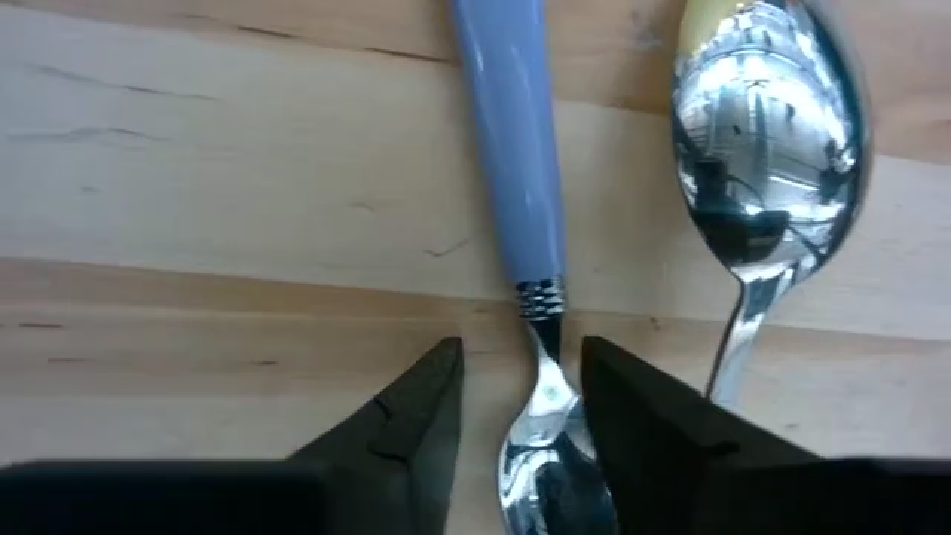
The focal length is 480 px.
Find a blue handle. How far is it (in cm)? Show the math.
Pixel: (500, 24)
Edges: (480, 142), (554, 135)
Span in the image = sqrt((554 - 480)**2 + (142 - 135)**2) = 74 px
True span ~ 1.3 cm
Distance = focal length * true span / span in the image = 480 * 1.3 / 74 = 8.4 cm
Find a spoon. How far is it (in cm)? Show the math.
Pixel: (767, 103)
Edges: (689, 207), (867, 184)
Span in the image = sqrt((867 - 689)**2 + (207 - 184)**2) = 179 px
True span ~ 3.2 cm
Distance = focal length * true span / span in the image = 480 * 3.2 / 179 = 8.6 cm
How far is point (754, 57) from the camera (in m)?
0.084
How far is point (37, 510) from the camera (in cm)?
3.6
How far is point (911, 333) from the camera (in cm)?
11.7
